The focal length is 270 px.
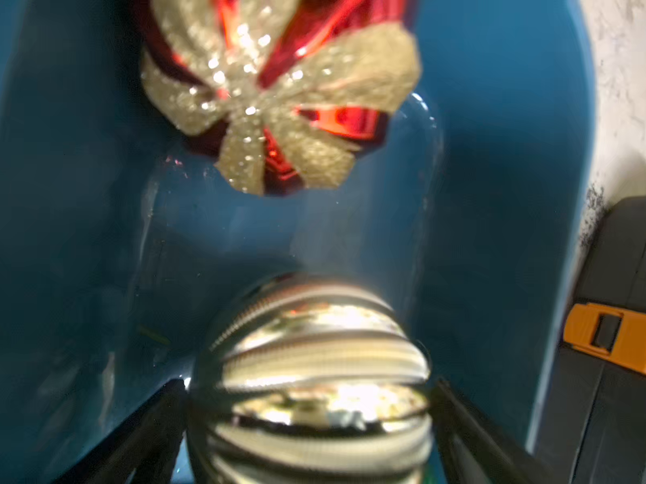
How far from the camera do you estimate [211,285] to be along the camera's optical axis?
0.110 meters

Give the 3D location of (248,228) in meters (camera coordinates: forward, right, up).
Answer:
(0.115, -0.032, 0.005)

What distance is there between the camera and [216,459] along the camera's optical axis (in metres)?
0.062

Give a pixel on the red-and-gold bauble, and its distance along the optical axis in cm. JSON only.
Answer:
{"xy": [276, 84], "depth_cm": 5.2}

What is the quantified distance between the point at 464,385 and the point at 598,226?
0.237 meters

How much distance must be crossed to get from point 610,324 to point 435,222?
0.176m

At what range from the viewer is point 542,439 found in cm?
22.3

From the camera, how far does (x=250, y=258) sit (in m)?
0.117

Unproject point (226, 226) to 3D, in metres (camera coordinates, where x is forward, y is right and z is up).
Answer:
(0.111, -0.040, 0.006)

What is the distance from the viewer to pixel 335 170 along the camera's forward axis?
6.8 centimetres

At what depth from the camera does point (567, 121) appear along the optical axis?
107mm

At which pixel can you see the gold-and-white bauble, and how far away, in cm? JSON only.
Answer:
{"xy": [314, 334], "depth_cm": 6.8}

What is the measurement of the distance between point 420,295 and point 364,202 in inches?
2.20

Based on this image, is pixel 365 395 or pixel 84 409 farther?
pixel 84 409

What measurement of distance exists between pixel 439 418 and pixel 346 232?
79 mm

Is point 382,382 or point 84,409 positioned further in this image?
point 84,409

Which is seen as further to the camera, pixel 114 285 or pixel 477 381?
pixel 477 381

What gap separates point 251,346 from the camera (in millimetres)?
67

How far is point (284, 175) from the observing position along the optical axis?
0.067 m
